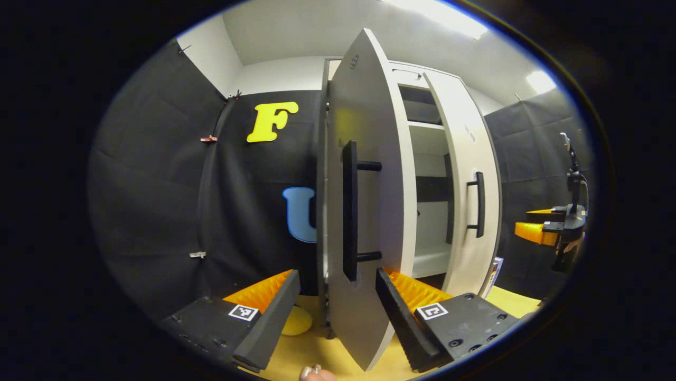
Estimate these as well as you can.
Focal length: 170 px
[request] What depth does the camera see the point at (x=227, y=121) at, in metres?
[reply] 0.899 metres, roughly.
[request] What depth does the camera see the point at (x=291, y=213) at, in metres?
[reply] 0.923 metres, roughly.
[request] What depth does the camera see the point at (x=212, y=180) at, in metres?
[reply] 0.830 metres, roughly.
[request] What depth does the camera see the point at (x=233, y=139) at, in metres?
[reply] 0.891 metres, roughly.
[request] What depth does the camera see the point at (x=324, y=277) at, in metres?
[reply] 0.378 metres, roughly.
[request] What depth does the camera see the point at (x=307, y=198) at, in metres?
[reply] 0.940 metres, roughly.
